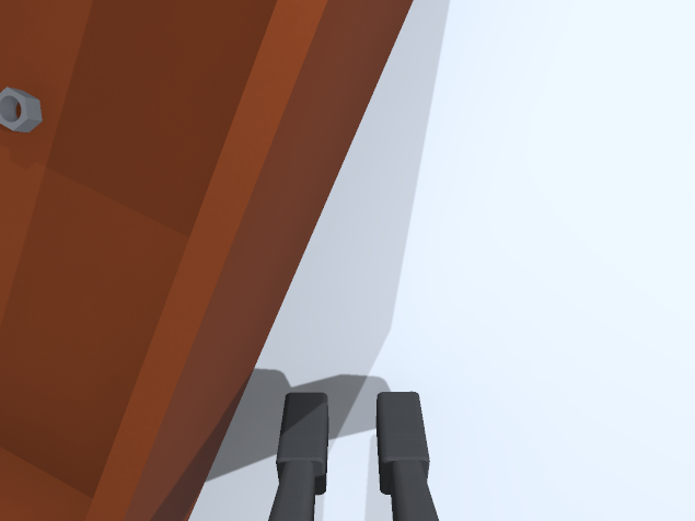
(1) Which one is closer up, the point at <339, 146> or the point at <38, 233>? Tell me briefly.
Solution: The point at <339, 146>, I think.
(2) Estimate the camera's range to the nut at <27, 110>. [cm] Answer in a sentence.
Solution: Its depth is about 12.3 cm.
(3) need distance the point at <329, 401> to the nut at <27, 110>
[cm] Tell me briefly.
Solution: Roughly 11.1 cm.
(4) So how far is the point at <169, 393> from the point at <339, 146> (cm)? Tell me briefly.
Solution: Around 6.2 cm.
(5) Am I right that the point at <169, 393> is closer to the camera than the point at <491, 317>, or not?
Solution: Yep.
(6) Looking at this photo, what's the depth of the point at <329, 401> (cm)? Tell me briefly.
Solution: About 12.9 cm from the camera.
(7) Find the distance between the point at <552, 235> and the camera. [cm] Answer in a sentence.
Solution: The camera is 11.2 cm from the point at <552, 235>.
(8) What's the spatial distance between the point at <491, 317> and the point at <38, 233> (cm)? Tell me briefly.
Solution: 12.7 cm or so.
